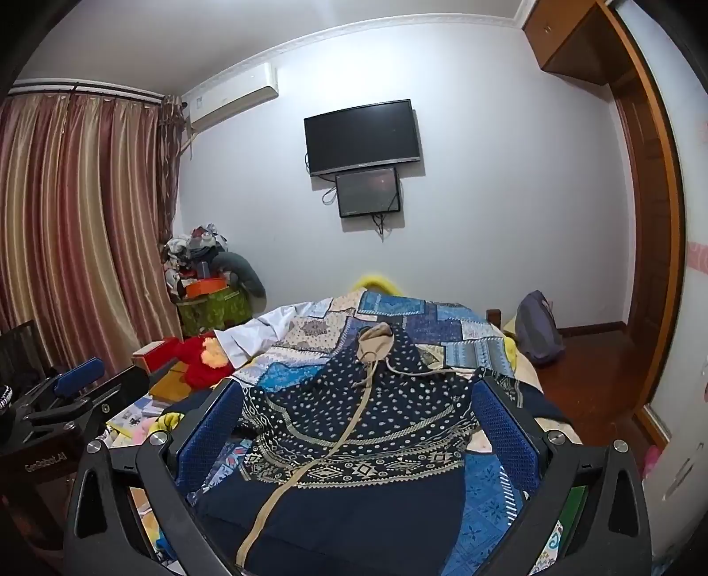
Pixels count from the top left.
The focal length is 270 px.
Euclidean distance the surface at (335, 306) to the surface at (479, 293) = 1.10 m
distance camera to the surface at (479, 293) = 1.72 m
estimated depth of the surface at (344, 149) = 1.59 m
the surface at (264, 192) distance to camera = 1.86 m
